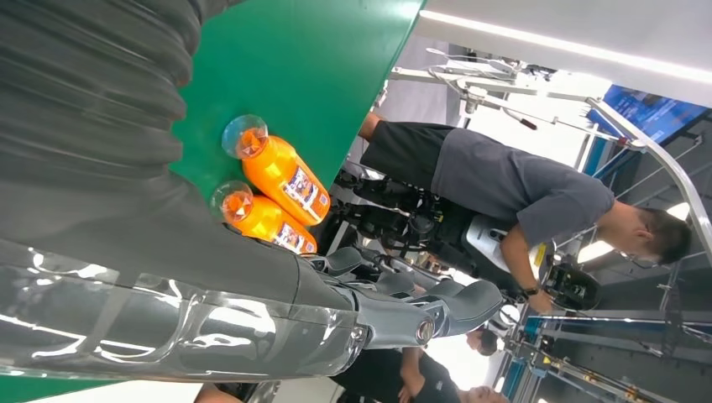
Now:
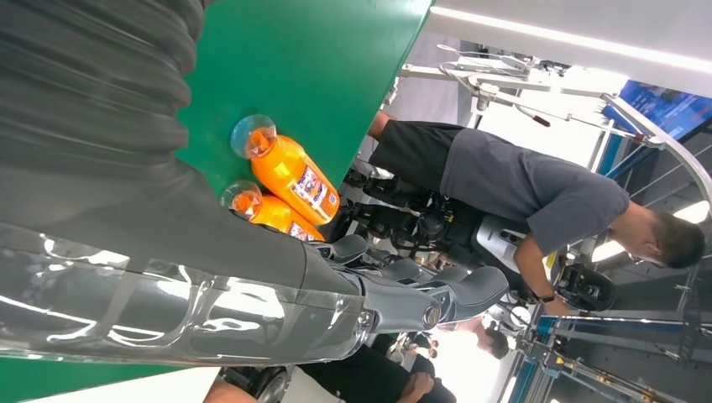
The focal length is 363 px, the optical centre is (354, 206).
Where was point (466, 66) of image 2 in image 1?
[455, 70]
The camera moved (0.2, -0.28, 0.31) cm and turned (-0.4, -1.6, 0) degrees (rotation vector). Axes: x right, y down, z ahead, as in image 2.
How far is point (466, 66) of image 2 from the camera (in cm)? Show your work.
Match in image 1: (455, 70)
Lens distortion: small
With the camera's turn undone = (455, 70) rotated by (0.4, 1.6, 0) degrees = (466, 66)
Disparity in x = 466 - 466 = 0 px, too small to triangulate
Depth ≈ 144.2 cm
